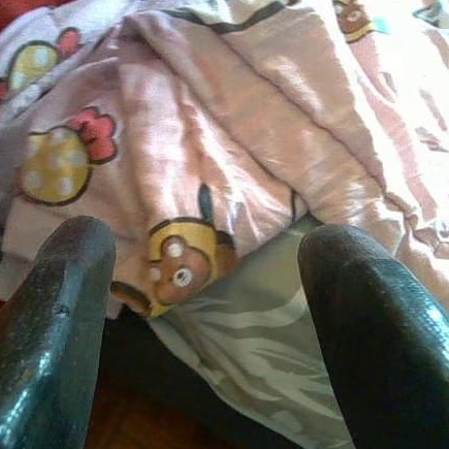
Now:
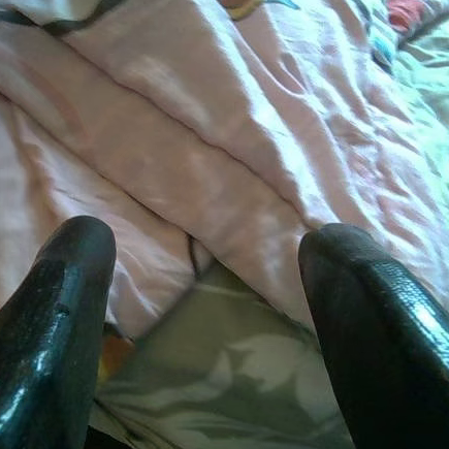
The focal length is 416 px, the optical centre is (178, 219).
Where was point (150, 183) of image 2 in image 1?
[269, 147]
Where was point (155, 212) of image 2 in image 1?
[269, 168]
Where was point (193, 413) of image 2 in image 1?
[266, 337]
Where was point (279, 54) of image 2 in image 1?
[380, 72]
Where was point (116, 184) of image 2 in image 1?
[243, 144]
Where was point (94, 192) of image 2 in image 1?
[228, 146]
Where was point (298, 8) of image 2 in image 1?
[401, 40]
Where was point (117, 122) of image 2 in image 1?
[251, 100]
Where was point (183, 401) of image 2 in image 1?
[261, 324]
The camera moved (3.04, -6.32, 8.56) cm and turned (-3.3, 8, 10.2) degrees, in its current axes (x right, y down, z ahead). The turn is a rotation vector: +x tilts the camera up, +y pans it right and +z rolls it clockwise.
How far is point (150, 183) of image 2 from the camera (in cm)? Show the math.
In image 1: (269, 147)
Lens distortion: small
With the camera's turn undone = (269, 147) rotated by (3.3, -8, -10.2) degrees = (194, 114)
Parallax in y = 114 - 183 = -69 px
Pixels from centre = 114 - 219 = -105 px
Depth = (focal length * move down - pixels from centre * move ahead) / parallax = (416 * (-6.32) - (-105) * 8.56) / (-69) = (-2629.12 - (-898.8)) / (-69) = -1730.32 / (-69) = 25.1 cm
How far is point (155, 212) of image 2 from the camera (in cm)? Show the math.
In image 1: (269, 168)
Lens distortion: small
With the camera's turn undone = (269, 168) rotated by (3.3, -8, -10.2) degrees = (198, 135)
Parallax in y = 135 - 212 = -77 px
Pixels from centre = 135 - 219 = -84 px
Depth = (focal length * move down - pixels from centre * move ahead) / parallax = (416 * (-6.32) - (-84) * 8.56) / (-77) = (-2629.12 - (-719.04)) / (-77) = -1910.08 / (-77) = 24.8 cm
